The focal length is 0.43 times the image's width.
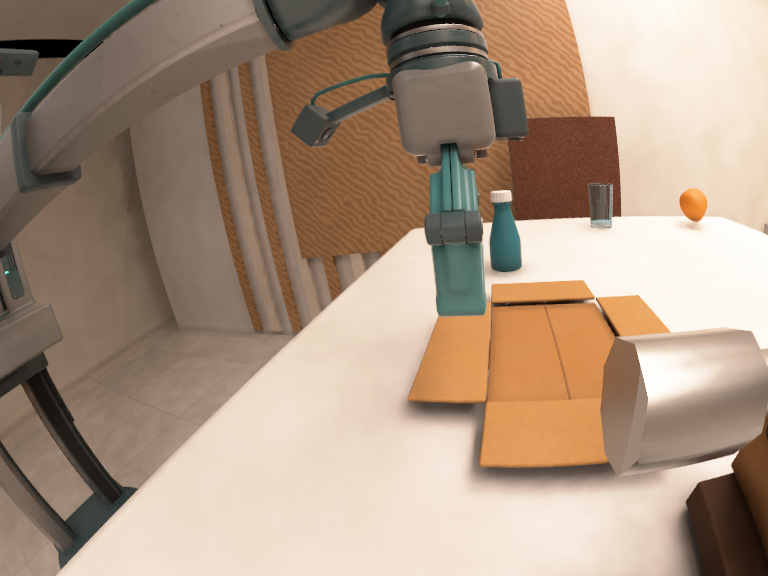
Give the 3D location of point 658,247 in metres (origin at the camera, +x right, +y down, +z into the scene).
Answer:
(0.552, -0.081, 0.505)

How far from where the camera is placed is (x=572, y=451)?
0.159 meters

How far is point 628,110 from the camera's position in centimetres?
114.3

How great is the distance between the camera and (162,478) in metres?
0.196

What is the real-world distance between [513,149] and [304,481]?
1.350m

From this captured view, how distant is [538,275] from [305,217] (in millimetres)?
1568

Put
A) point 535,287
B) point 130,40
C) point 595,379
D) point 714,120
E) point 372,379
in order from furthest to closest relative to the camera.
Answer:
1. point 714,120
2. point 535,287
3. point 372,379
4. point 595,379
5. point 130,40

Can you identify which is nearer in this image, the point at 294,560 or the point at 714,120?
the point at 294,560

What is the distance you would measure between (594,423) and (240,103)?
225.5 cm

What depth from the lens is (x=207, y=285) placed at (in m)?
2.374

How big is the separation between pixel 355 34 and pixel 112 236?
271.0 centimetres

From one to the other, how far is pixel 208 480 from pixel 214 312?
2.582 m

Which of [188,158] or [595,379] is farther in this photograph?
[188,158]

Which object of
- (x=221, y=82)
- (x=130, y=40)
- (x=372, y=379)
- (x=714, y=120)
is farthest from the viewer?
(x=221, y=82)

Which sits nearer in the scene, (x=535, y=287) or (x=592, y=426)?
(x=592, y=426)

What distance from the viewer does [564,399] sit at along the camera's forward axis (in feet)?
0.695

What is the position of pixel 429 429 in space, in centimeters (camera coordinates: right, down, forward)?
(3.4, 10.5, 23.0)

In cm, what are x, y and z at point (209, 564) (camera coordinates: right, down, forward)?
(-10.4, 16.4, 12.9)

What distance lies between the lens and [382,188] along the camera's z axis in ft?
5.388

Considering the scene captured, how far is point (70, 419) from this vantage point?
0.575 m

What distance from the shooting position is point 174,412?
1.501 m

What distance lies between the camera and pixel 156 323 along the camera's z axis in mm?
2828

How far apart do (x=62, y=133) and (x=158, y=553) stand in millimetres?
316
